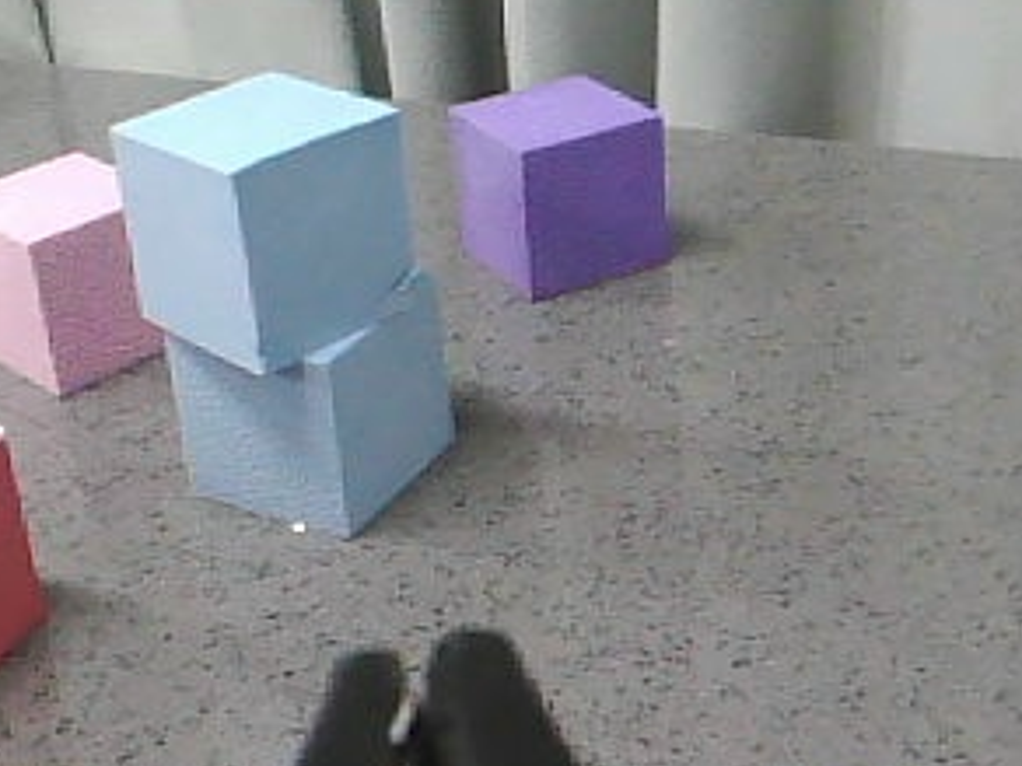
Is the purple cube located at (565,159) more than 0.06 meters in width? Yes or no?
yes
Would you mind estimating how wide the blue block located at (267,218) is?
I'd say 0.079 meters.
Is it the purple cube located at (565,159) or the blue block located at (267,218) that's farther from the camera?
That's the purple cube.
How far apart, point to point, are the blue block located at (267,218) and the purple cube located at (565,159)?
That's roughly 0.184 meters.
